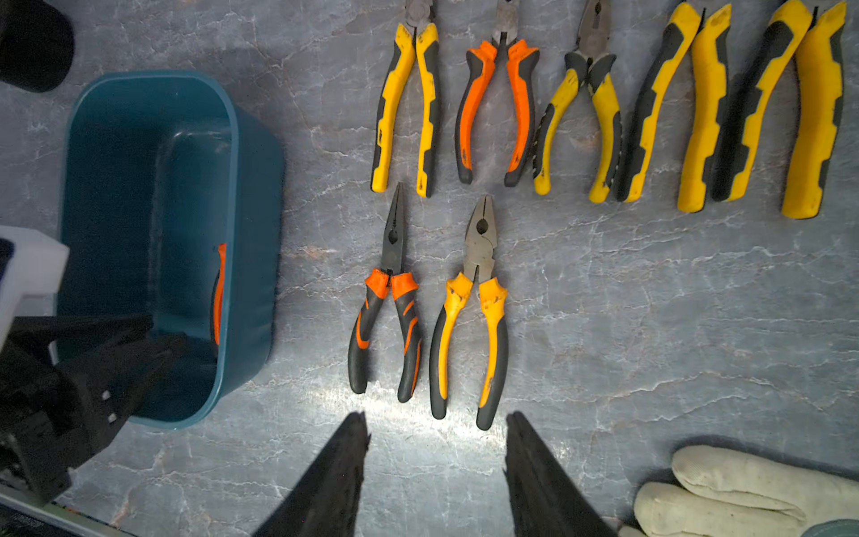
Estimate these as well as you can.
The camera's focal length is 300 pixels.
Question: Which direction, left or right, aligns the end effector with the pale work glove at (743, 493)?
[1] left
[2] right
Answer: 2

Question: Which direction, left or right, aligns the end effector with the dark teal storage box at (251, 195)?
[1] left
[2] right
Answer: 1

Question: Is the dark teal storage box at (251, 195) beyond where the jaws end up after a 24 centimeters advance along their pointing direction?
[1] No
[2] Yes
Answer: 1

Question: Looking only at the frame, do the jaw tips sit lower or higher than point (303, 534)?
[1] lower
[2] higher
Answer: 2

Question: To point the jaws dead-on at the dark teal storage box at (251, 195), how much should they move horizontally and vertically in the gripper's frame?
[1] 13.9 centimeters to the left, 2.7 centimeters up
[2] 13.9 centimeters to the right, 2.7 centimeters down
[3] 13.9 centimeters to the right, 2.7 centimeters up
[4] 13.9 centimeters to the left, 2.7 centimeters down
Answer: 1

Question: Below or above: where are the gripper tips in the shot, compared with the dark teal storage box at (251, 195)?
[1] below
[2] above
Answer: 1

